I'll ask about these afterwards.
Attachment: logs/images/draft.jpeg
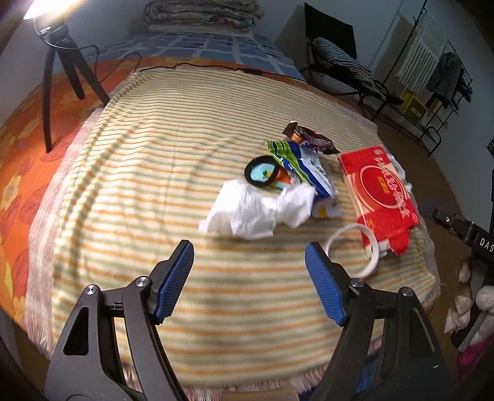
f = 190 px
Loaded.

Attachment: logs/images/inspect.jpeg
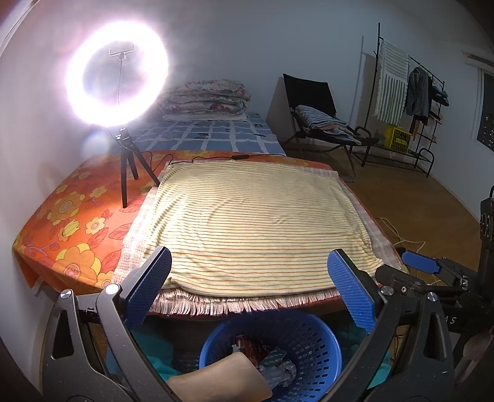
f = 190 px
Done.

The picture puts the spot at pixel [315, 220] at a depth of 458 mm.
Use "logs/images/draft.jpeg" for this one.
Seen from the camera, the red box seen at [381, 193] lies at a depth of 197 mm.
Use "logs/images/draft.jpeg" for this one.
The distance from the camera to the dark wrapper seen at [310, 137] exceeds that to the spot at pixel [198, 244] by 61 mm.
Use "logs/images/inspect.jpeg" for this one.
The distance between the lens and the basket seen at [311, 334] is 301 mm.
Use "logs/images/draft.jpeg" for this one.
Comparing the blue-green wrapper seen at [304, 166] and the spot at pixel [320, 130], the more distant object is the spot at pixel [320, 130].
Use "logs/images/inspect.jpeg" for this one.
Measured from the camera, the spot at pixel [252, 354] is 345 mm away.
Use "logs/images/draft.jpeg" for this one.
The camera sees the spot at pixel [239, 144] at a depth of 223 mm.
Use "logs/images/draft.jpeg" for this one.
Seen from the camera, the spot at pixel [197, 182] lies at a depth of 181 mm.
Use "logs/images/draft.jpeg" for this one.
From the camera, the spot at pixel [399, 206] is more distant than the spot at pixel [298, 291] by 31 mm.
